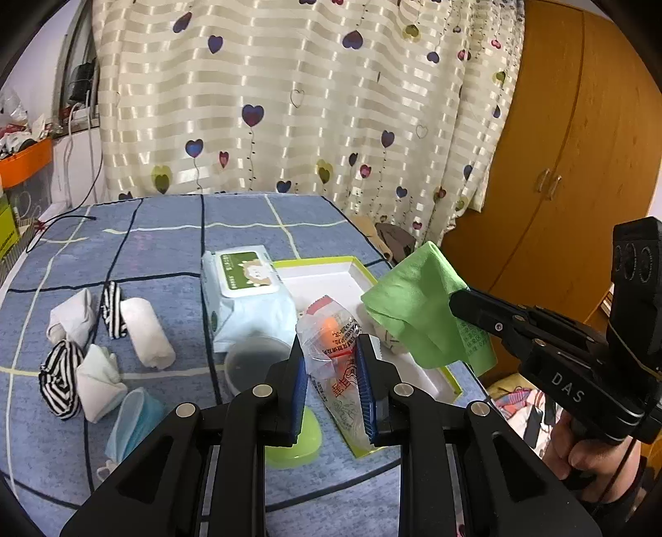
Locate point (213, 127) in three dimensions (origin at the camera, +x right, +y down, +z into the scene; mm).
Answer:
(-246, -323, 435)

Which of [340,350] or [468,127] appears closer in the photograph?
[340,350]

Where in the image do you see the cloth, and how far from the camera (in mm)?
(417, 310), 188 mm

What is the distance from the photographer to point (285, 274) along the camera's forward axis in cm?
34.1

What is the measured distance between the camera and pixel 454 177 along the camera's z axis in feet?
2.46

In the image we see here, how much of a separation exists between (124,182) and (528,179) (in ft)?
3.74

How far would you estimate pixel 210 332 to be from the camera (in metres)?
0.25

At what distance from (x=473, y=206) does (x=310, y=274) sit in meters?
0.77

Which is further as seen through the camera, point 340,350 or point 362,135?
point 362,135

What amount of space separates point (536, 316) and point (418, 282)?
9.5cm

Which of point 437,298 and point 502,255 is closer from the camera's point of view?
point 437,298

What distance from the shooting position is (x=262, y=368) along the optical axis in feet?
0.63

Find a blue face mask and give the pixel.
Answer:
(128, 421)

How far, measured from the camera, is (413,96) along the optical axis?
1.925ft

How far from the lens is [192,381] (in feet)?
0.67

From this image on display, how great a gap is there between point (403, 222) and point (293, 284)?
0.70 m

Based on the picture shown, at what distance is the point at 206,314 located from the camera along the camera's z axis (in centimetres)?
26.9

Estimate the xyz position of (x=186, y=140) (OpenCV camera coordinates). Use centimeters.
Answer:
(-30.4, -29.6, 42.7)

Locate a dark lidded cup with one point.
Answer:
(254, 364)

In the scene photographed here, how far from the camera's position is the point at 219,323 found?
0.23 m

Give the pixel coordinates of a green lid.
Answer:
[302, 439]

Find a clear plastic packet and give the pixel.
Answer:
(334, 351)
